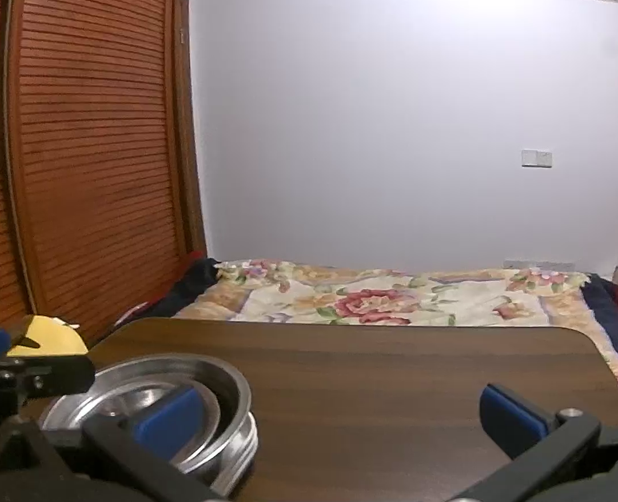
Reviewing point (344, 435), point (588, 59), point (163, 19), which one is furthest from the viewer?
point (588, 59)

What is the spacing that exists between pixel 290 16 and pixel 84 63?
4.639ft

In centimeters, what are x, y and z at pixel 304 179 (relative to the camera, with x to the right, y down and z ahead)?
(-2.4, -39.2, 228.3)

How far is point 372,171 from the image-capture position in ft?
7.105

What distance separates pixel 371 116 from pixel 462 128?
47.4 cm

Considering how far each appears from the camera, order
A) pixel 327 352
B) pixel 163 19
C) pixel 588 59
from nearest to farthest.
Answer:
pixel 327 352
pixel 163 19
pixel 588 59

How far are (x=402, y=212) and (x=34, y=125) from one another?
5.794ft

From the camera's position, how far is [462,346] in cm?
45.2

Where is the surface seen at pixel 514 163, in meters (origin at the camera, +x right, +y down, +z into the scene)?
(1.032, -0.469, 1.937)

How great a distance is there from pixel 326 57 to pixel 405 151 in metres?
0.662

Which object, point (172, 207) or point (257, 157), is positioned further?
point (257, 157)

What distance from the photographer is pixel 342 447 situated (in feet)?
1.029

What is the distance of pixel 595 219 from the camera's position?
6.073 feet

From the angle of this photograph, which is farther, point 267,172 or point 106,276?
point 267,172

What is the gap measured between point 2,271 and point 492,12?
90.89 inches

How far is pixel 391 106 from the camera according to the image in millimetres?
2057

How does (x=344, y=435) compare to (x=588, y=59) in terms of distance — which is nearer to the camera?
(x=344, y=435)

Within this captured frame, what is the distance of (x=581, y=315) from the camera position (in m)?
1.037

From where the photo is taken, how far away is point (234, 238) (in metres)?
2.496

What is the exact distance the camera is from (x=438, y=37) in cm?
189.9

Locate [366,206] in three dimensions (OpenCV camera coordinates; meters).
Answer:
(0.301, -0.240, 2.220)

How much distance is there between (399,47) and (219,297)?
5.080 ft

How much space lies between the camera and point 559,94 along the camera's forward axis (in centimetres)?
177.4
